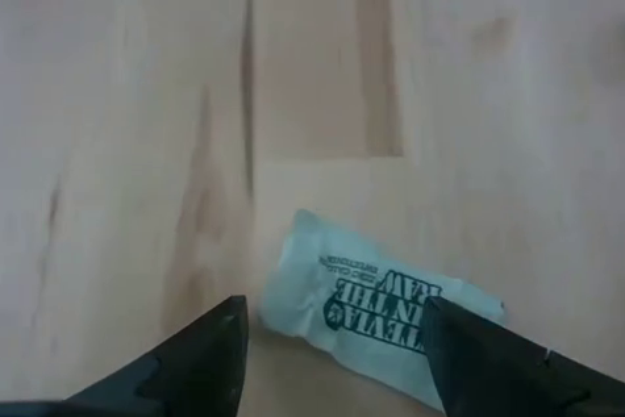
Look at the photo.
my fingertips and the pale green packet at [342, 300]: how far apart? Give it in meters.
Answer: Measured at the fingertips, my distance to the pale green packet at [342, 300] is 0.004 m.
